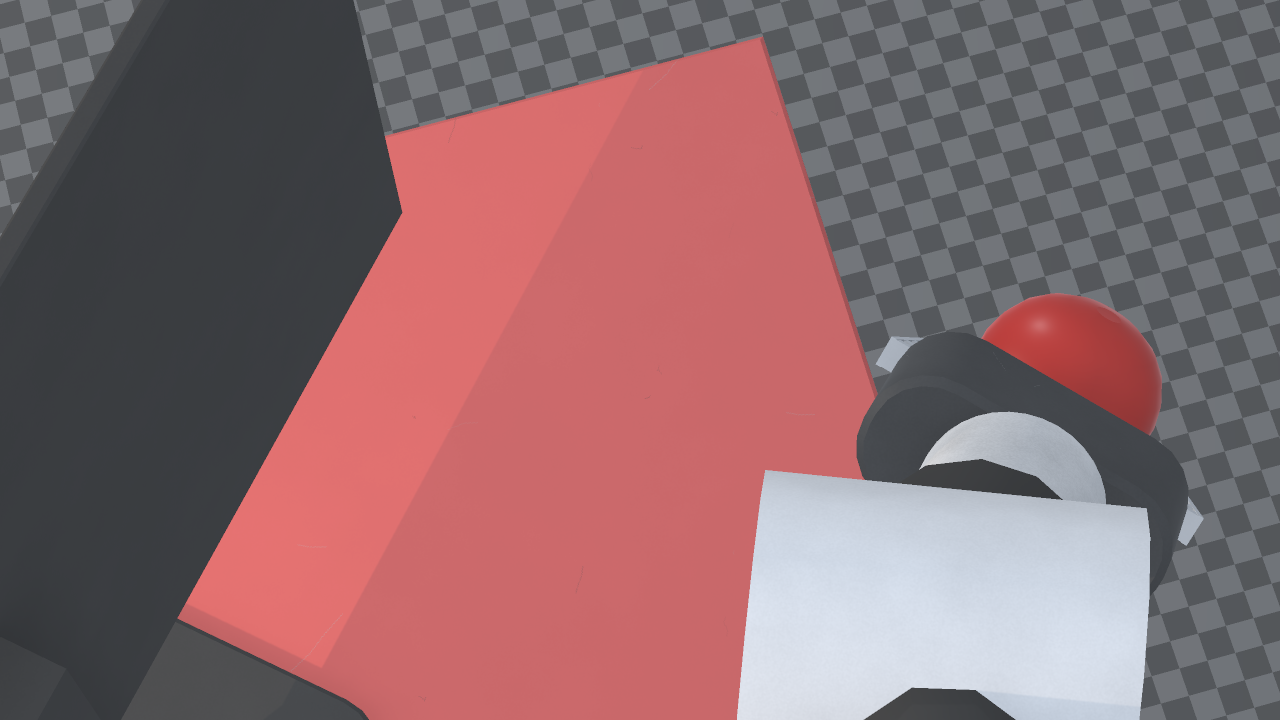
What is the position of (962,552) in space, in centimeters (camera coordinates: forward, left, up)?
(98.9, -9.1, -5.4)

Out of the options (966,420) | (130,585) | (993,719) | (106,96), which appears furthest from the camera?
(130,585)

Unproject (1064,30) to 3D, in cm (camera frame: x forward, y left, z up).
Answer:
(240.4, -29.1, 22.6)

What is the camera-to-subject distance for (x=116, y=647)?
1.297 m

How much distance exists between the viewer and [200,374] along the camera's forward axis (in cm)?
125.1

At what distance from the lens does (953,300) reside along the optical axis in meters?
2.337

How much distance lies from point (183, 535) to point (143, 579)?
0.101ft

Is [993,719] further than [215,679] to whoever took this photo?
No

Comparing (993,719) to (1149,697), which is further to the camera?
(1149,697)

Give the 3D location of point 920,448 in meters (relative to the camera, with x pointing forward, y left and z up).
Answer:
(1.162, -0.093, -0.029)

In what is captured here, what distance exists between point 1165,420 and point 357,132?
1.101 meters

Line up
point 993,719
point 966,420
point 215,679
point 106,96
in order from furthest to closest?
point 215,679 > point 966,420 > point 106,96 > point 993,719

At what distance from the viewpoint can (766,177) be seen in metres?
1.517

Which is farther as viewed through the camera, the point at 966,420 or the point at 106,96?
the point at 966,420

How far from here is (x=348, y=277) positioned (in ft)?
4.525

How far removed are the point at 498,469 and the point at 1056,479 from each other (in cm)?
41.4

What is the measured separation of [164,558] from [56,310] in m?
0.240

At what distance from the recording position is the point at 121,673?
1.317 m

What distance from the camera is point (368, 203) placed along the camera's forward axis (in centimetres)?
136.1

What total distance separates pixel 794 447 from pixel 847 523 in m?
0.477

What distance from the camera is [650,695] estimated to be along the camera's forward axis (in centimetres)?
143.8

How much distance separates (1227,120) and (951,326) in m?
0.241

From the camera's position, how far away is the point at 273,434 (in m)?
1.374
